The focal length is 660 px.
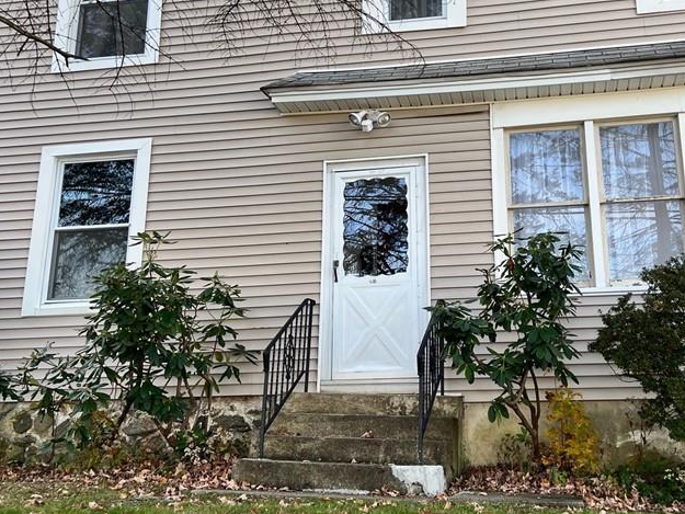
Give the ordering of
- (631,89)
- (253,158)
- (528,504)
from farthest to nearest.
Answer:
(253,158)
(631,89)
(528,504)

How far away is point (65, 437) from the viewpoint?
6.67 meters

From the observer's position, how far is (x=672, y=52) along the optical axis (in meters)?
5.89

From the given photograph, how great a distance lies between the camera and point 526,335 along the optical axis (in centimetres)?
532

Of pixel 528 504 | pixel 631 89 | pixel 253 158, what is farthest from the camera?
pixel 253 158

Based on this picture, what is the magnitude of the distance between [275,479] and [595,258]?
3.48m

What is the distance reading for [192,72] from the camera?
754 cm

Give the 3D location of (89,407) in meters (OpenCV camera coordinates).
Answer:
(-2.22, 1.31, 6.32)

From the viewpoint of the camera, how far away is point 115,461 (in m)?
6.70

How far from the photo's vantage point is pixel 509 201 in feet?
21.4

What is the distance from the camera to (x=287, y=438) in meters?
5.71

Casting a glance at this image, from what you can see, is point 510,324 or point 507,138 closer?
point 510,324

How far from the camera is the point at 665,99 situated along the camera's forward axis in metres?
6.09

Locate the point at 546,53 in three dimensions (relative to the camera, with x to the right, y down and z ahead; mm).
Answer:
(2103, -2107, 6559)

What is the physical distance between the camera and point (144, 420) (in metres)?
7.08

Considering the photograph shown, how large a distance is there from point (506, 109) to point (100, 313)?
14.2ft

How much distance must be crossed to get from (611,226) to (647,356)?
1.69 metres

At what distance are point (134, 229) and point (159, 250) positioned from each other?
0.42 m

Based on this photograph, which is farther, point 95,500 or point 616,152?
point 616,152

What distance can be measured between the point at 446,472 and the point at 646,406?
165cm

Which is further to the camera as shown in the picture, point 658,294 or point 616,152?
point 616,152

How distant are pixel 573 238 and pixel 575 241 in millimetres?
40

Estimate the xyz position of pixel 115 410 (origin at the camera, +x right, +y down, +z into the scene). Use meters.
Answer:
(-2.27, 1.54, 7.20)
